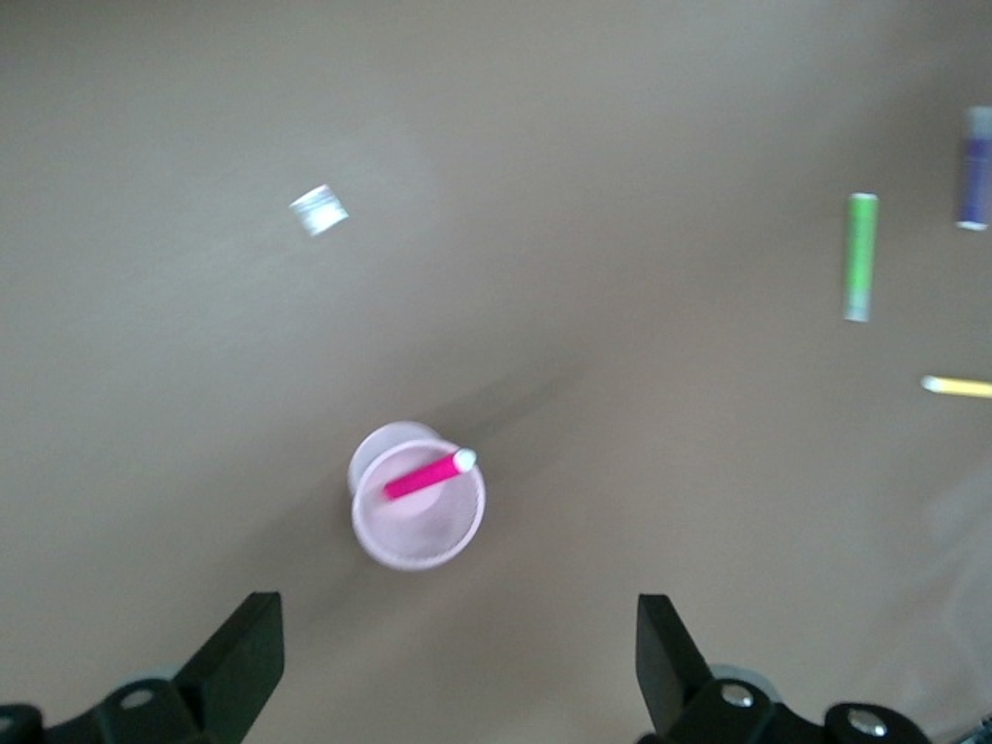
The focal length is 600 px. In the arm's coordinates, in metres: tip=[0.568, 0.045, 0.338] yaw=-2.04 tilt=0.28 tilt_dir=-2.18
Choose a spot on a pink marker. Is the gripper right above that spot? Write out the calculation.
Pink marker: at (459, 461)
Spot straight below the gripper: (374, 405)
Offset right in the image ~ 0.049 m
Offset up in the image ~ -0.024 m
Image right, in the arm's axes = (cos(yaw), sin(yaw)) = (cos(-2.04), sin(-2.04)) = (-0.452, -0.892)
Image up, in the arm's axes = (-sin(yaw), cos(yaw)) = (0.892, -0.452)
Move = offset right * image right + offset up * image up = 0.049 * (-0.452, -0.892) + (-0.024) * (0.892, -0.452) = (-0.044, -0.033) m
New position = tip + move = (0.568, 0.045) + (-0.044, -0.033) = (0.524, 0.012) m
Length of the move = sqrt((-0.044)**2 + (-0.033)**2) = 0.055 m
Lined up (within 0.02 m)? 0.055 >= 0.02, so no
